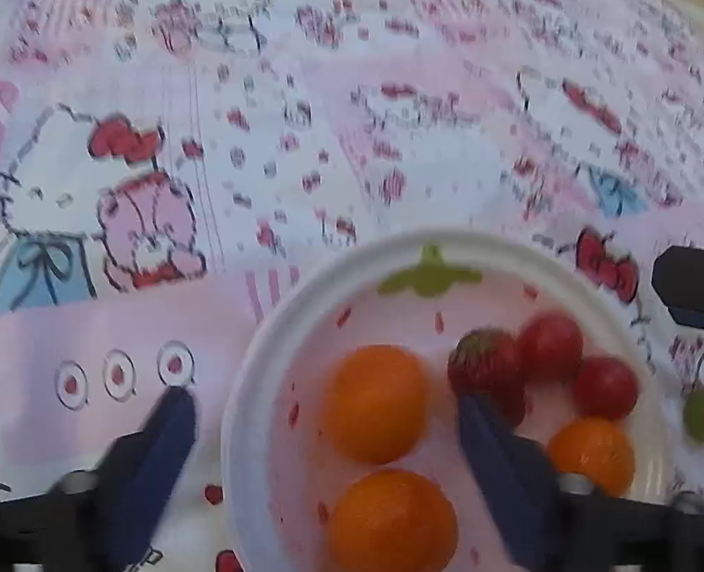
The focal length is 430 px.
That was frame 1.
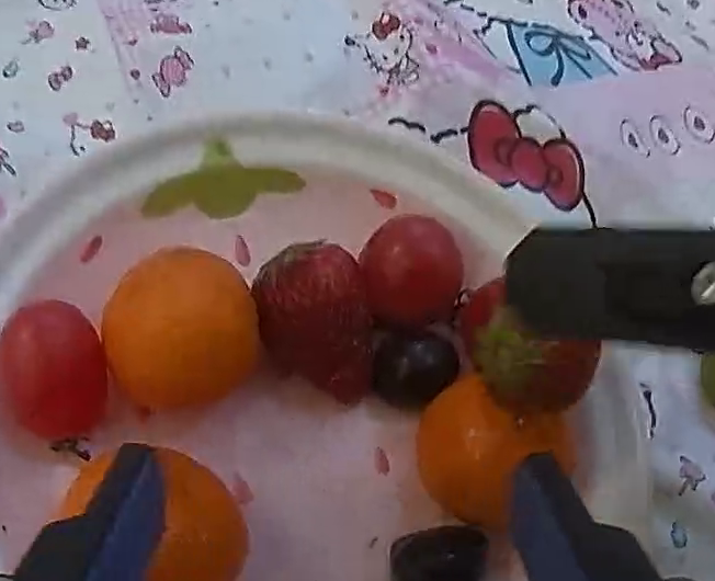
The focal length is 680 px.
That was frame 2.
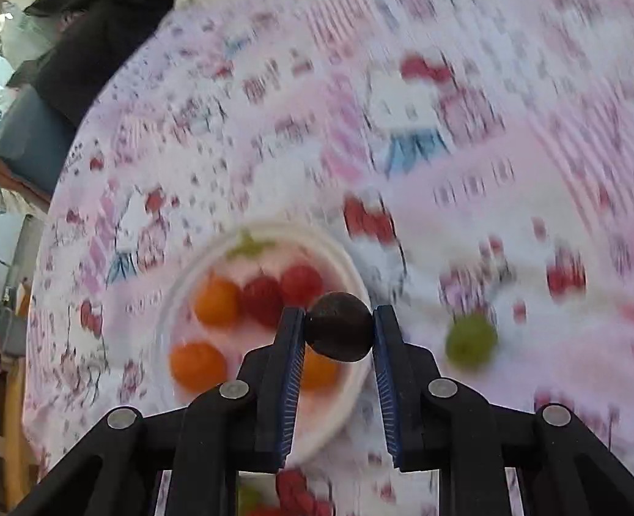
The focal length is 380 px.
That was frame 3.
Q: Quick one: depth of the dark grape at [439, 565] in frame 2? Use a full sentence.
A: Relative to the camera, the dark grape at [439, 565] in frame 2 sits at a depth of 16.1 centimeters.
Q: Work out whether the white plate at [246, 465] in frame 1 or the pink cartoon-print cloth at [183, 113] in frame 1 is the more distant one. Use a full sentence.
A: Out of the white plate at [246, 465] in frame 1 and the pink cartoon-print cloth at [183, 113] in frame 1, the one further from the camera is the pink cartoon-print cloth.
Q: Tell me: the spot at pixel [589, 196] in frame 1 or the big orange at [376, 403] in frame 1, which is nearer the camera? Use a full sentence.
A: Checking the spot at pixel [589, 196] in frame 1 against the big orange at [376, 403] in frame 1, the one with less depth is the big orange at [376, 403] in frame 1.
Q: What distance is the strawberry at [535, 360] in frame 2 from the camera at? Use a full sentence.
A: Looking through the camera, the strawberry at [535, 360] in frame 2 is about 15.3 centimeters away.
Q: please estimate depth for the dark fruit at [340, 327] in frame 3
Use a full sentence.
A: By my estimate, the dark fruit at [340, 327] in frame 3 is 11.6 centimeters from the camera.
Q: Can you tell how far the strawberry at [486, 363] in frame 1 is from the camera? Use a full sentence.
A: From where the picture was taken, the strawberry at [486, 363] in frame 1 is about 16.3 centimeters away.
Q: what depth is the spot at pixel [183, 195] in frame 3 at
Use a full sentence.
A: Looking through the camera, the spot at pixel [183, 195] in frame 3 is about 38.8 centimeters away.
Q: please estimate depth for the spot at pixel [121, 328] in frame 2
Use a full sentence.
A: The depth of the spot at pixel [121, 328] in frame 2 is 15.8 centimeters.
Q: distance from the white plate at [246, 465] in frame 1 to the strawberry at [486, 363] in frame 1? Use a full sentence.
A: The actual distance between the white plate at [246, 465] in frame 1 and the strawberry at [486, 363] in frame 1 is close to 9.7 centimeters.
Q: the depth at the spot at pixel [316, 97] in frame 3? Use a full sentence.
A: The image puts the spot at pixel [316, 97] in frame 3 at a depth of 36.3 centimeters.
